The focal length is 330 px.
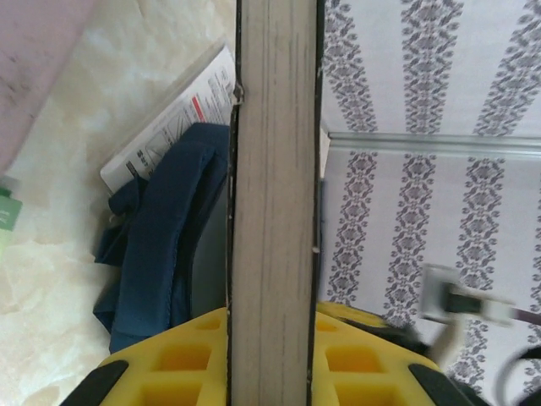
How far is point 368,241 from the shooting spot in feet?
2.607

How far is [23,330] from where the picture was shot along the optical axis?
210 mm

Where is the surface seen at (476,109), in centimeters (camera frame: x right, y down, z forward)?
(39.7, -18.1, 61.8)

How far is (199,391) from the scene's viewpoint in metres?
0.060

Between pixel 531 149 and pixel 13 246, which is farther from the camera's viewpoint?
pixel 531 149

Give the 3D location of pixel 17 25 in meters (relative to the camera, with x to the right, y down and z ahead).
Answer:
(-0.130, -0.095, 0.173)

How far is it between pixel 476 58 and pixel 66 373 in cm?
61.7

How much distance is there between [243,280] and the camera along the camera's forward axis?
5.7 cm

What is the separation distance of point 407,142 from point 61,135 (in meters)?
0.747

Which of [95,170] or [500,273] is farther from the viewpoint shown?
[500,273]

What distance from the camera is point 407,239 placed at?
76.1 cm

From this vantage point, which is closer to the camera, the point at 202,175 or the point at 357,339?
the point at 357,339

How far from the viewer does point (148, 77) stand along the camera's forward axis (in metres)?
0.279

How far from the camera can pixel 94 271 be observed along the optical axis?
251 mm

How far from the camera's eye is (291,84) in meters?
0.057

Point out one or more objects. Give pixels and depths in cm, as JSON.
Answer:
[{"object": "bag", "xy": [161, 245], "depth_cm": 23.3}, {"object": "white printed booklet", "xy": [177, 127], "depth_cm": 31.4}]

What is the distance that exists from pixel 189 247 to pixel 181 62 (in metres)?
0.180

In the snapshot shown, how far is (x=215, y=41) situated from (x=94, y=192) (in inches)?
8.42
